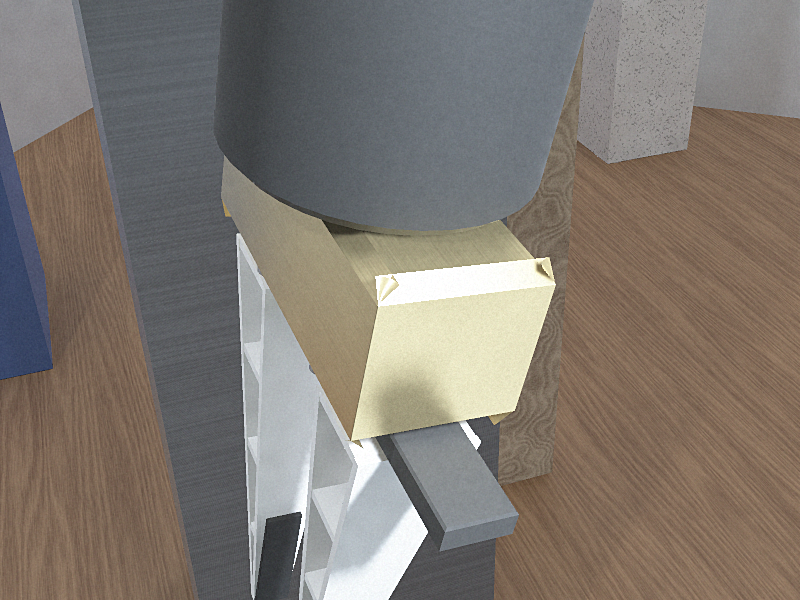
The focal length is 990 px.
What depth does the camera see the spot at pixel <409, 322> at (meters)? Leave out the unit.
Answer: 0.164
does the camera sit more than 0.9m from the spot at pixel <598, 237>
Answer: Yes
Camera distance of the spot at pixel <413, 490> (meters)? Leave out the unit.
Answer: 0.177
